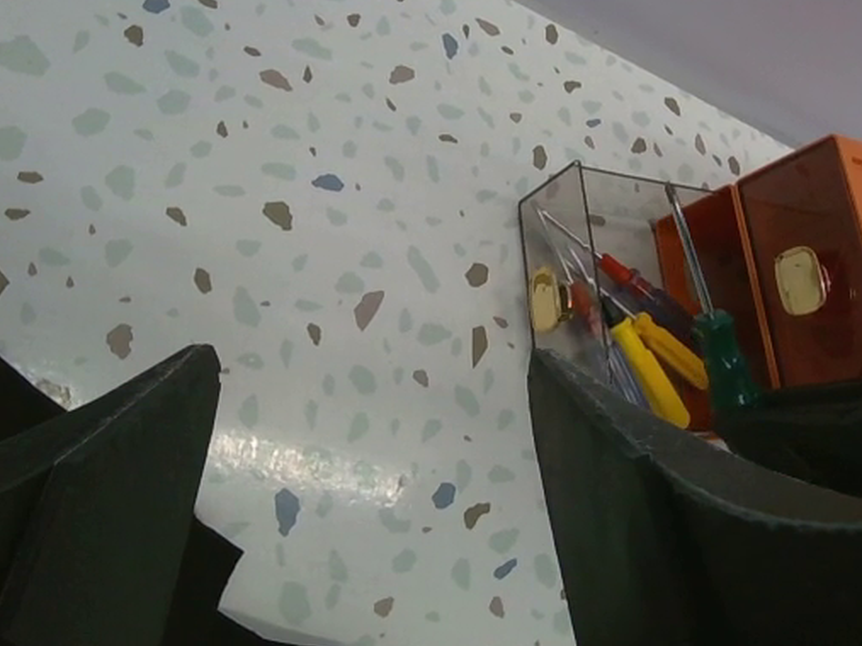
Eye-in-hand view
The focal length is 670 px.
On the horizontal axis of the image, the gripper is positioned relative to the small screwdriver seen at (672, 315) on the left.
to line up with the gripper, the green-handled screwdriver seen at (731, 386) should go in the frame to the left.
